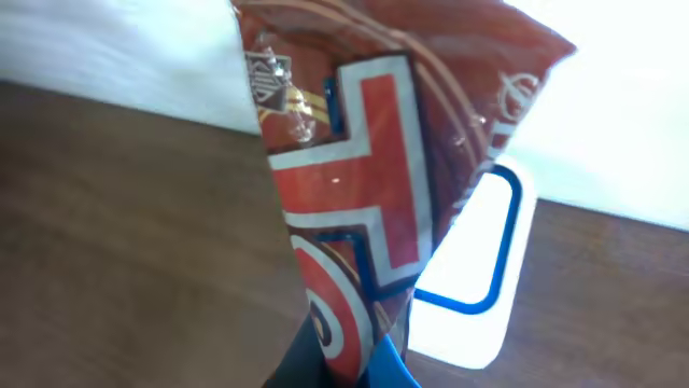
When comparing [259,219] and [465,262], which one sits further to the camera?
[259,219]

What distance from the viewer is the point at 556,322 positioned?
238 mm

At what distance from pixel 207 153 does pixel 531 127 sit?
297 mm

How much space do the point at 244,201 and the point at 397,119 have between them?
0.950ft

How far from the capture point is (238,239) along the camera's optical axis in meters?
0.310

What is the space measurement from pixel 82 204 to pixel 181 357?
206 mm

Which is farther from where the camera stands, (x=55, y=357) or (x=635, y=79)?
(x=55, y=357)

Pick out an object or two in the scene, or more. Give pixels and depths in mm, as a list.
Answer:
- red snack packet [366,205]: 60 mm
- small dark crest [270,80]: 57 mm

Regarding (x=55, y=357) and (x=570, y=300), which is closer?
(x=570, y=300)

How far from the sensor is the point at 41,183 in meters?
0.384

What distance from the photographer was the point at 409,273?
2.50 inches

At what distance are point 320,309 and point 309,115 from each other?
35 millimetres

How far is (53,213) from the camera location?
35.9 cm

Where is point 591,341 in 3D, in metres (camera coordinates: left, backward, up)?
(-0.167, -0.230, -0.099)

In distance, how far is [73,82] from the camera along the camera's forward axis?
41.8cm

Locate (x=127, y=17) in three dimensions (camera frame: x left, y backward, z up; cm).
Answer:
(17.1, -27.7, 14.0)

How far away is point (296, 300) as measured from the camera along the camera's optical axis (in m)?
0.275

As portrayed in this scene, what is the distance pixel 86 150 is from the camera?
0.398 m
